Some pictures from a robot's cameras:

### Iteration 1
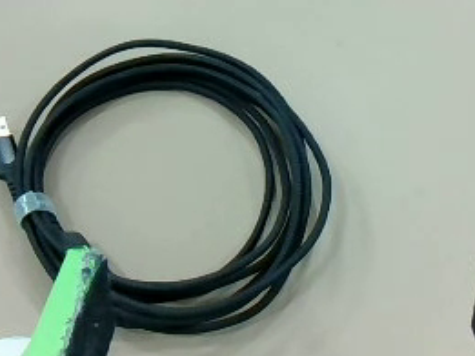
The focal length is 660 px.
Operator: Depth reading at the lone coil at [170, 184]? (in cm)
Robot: The depth is 32.9 centimetres.

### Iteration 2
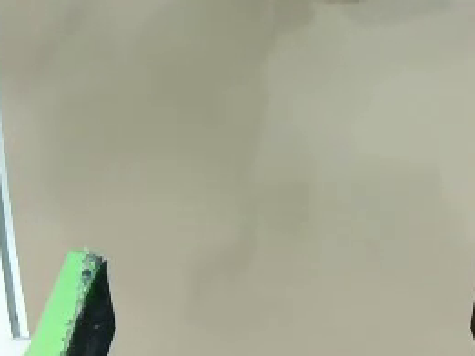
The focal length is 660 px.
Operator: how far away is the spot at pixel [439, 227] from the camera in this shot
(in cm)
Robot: 37.8 centimetres or so.
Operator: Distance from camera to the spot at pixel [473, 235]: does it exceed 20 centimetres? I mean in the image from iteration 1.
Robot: yes
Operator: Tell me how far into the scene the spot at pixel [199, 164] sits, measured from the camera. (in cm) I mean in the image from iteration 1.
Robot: It's about 33.4 centimetres away.
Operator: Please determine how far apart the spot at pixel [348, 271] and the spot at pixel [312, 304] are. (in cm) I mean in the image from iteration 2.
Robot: Best guess: 2.9 centimetres.
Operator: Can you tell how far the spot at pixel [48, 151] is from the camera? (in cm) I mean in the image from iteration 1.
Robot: I'd estimate 32.3 centimetres.
